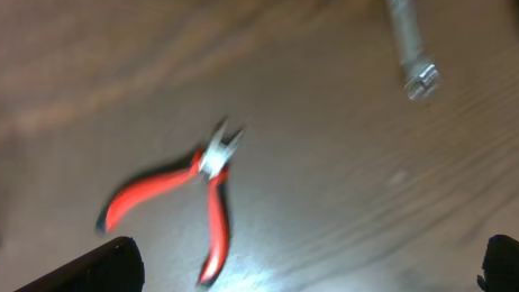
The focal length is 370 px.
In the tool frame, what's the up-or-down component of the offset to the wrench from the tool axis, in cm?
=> 1.3 centimeters up
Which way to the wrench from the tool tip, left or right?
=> right
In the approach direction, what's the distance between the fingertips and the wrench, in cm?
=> 16.6 centimeters
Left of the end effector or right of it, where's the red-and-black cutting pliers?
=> left
